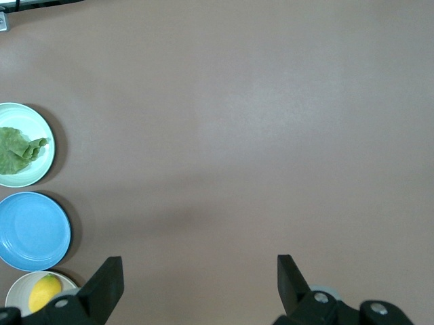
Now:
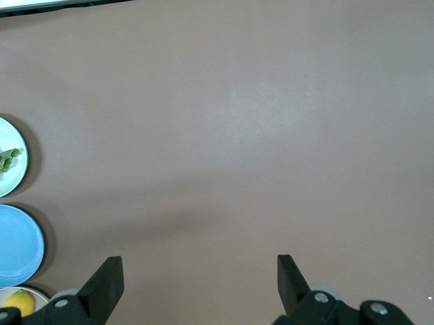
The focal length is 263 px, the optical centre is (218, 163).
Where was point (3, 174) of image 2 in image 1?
[32, 163]
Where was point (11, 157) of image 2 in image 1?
[39, 146]
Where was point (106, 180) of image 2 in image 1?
[130, 169]
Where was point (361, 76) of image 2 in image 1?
[389, 64]
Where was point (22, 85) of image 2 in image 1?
[49, 76]
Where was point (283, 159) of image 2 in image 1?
[306, 149]
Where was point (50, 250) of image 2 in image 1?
[76, 237]
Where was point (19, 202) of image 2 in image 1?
[46, 190]
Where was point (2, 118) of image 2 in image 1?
[30, 108]
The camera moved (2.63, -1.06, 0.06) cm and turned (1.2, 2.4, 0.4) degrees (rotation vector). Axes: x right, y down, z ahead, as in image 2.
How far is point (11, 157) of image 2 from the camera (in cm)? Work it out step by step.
Match in image 1: (39, 146)
Lens distortion: small
Corrected for the turn = (39, 146) rotated by (-1.2, -2.4, -0.4) degrees = (23, 152)
Shift in x = 23 - 11 = 12 px
Pixels from centre = 23 - 218 = -195 px
Depth = (focal length * move right - pixels from centre * move ahead) / shift = (263 * 2.63 - (-195) * 0.06) / 12 = (691.69 - (-11.7)) / 12 = 703.39 / 12 = 58.6 cm
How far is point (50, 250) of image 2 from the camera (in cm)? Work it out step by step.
Match in image 1: (76, 237)
Lens distortion: small
Corrected for the turn = (76, 237) rotated by (-1.2, -2.4, -0.4) degrees = (61, 246)
Shift in x = 61 - 50 = 11 px
Pixels from centre = 61 - 218 = -157 px
Depth = (focal length * move right - pixels from centre * move ahead) / shift = (263 * 2.63 - (-157) * 0.06) / 11 = (691.69 - (-9.42)) / 11 = 701.11 / 11 = 63.7 cm
